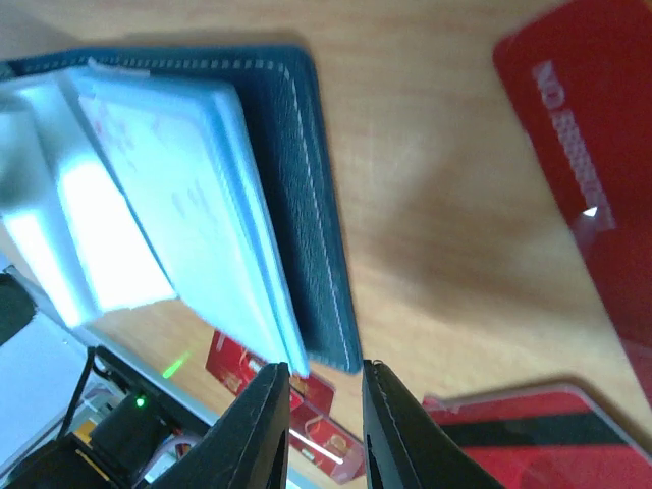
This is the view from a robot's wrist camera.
(1) Tell me how much more distant the point at (115, 184) is than the point at (320, 166). Report lengths in centimeters. No need to be exact. Digits only.
Solution: 5
(2) I'd like the distance from the camera to the point at (26, 142). Report lengths in centimeters. No need to be exact. Digits only.
Solution: 12
(3) In this image, which is closer: the point at (56, 158) or the point at (452, 370)?
Solution: point at (452, 370)
(4) What is the depth value of the point at (78, 97) in centimeters? No need to be exact. Digits only.
Solution: 11
(5) So how far away from us is the point at (365, 236) in this picture in centimeters? No need to be exact. Digits only.
Solution: 9
(6) What distance separates the point at (78, 97) from the point at (320, 166) in centimeters? No need to be exact. Digits only.
Solution: 8
